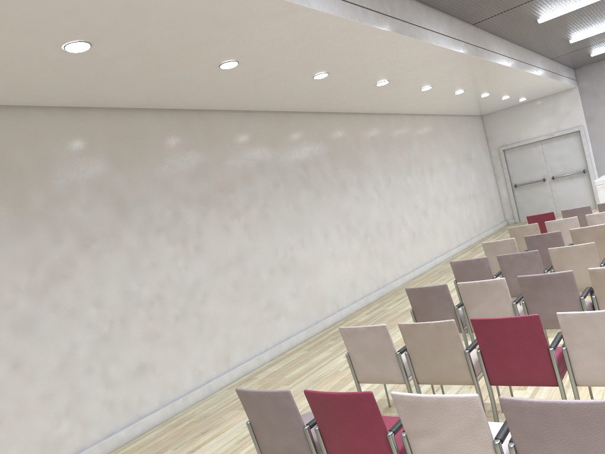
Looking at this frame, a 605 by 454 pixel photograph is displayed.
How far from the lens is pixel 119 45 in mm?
4187

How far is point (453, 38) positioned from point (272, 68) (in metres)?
2.82

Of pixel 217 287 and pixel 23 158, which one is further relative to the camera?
pixel 217 287

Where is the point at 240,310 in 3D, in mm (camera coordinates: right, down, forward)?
(-820, 1096, 6961)

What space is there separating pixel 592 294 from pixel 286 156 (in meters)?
4.92

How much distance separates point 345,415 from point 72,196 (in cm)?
389

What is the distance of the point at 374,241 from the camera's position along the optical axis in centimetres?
999

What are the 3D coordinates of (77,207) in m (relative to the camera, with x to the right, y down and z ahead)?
(-2.32, -0.21, 5.41)

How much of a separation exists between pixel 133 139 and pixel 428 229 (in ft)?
25.1

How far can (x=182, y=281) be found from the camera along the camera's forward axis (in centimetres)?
630

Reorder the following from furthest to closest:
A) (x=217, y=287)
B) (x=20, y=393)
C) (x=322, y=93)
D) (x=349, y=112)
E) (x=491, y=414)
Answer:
(x=349, y=112) > (x=322, y=93) > (x=217, y=287) > (x=20, y=393) > (x=491, y=414)

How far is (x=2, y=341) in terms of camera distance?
4.64 m

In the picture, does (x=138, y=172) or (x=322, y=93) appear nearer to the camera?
(x=138, y=172)

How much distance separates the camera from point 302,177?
8.53 meters

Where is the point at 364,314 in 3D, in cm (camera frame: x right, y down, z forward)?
(102, 143, 863)

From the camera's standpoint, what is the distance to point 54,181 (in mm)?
5266

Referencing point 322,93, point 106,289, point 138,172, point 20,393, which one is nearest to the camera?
point 20,393

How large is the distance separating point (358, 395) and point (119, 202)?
404 cm

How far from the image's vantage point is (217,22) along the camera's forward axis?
421 centimetres

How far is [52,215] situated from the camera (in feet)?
17.0

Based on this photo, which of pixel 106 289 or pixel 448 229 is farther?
pixel 448 229

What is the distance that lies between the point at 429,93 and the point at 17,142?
736 cm

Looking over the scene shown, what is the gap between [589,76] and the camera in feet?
47.6
